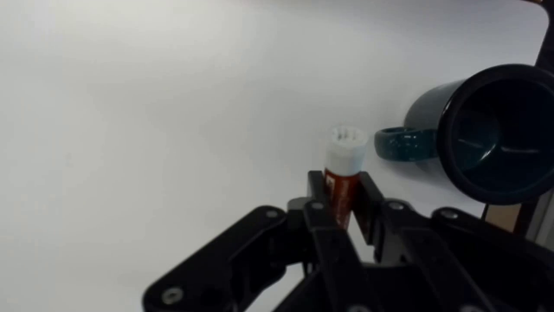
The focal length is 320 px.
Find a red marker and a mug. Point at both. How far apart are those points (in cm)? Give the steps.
Red marker: at (345, 155), depth ≈ 15.4 cm
Mug: at (479, 120), depth ≈ 30.3 cm
Gap across the image ≈ 16.3 cm
Depth gap = 30.3 - 15.4 = 14.9 cm
Total distance = √(gap across the image² + depth gap²) = √(16.3² + 14.9²) = 22.1 cm
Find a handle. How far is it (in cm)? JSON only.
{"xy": [404, 144], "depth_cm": 25.4}
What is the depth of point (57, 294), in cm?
37.5
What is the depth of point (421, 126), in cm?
27.2
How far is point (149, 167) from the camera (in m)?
0.35
